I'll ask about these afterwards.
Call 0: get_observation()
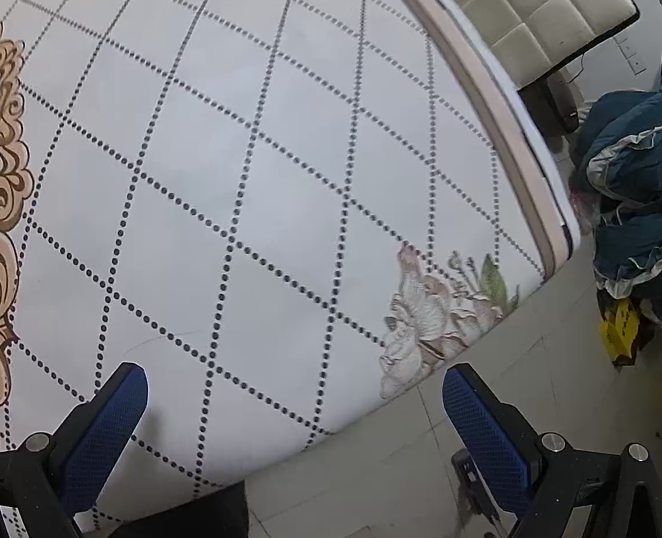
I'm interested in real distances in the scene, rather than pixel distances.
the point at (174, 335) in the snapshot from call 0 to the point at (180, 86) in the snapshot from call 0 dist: 14.1 cm
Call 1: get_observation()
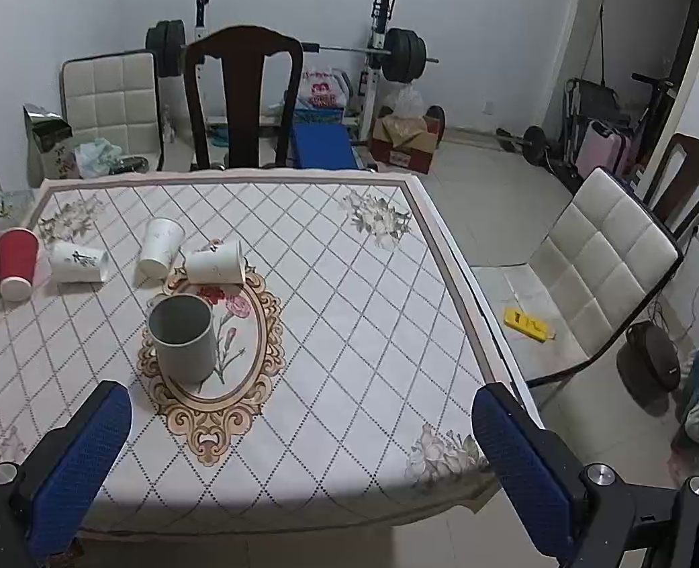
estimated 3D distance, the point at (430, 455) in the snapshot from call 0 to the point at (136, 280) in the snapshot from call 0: 113.5 cm
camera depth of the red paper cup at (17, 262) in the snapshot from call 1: 53.9 cm
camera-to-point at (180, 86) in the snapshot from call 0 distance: 17.4 cm
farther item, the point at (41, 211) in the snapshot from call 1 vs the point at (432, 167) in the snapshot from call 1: the point at (432, 167) in the snapshot from call 1
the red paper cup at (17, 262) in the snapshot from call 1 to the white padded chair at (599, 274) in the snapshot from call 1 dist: 138.6 cm
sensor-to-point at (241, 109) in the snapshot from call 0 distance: 18.5 cm
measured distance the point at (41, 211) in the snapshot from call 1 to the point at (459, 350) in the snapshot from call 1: 89.6 cm
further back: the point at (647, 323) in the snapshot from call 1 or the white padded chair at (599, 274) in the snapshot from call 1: the point at (647, 323) in the snapshot from call 1
